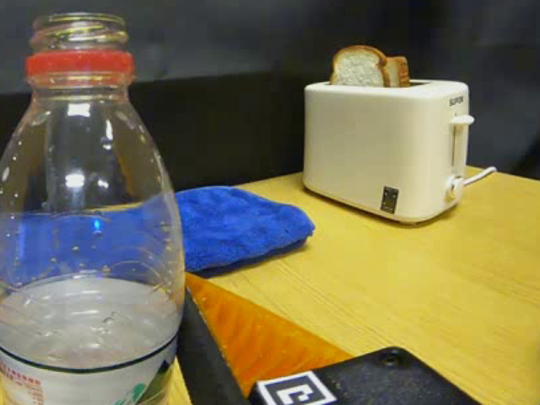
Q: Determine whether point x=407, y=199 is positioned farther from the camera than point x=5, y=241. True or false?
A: True.
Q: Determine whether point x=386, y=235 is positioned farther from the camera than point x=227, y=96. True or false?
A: False.
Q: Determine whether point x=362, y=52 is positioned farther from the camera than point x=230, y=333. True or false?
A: True.
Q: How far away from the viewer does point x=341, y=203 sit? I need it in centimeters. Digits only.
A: 52.3
